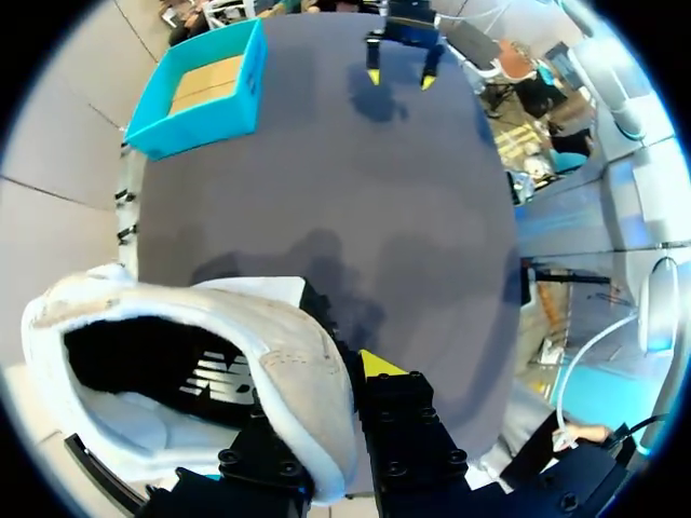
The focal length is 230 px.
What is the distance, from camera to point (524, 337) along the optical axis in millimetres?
1303

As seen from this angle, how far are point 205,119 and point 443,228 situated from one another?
55.1cm

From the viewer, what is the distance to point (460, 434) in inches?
17.87

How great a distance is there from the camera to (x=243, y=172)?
0.424 metres

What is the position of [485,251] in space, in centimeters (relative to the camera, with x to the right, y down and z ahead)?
(33.4, -2.9, 46.6)

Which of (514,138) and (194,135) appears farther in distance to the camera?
(514,138)

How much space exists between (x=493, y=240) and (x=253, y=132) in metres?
0.619

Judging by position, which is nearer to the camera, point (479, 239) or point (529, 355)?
point (479, 239)

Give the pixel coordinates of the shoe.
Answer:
(216, 357)

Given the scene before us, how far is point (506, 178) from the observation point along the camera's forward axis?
1.573ft

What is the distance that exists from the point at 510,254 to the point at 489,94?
1954 millimetres

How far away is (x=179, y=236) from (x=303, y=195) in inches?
11.60

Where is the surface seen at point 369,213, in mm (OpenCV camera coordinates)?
(52, -102, 444)

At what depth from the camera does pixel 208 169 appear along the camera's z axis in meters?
0.417

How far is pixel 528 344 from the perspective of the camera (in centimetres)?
131.0

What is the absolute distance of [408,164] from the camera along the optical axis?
0.454m

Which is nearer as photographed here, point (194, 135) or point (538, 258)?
point (194, 135)

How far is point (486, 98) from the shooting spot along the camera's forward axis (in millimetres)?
1332
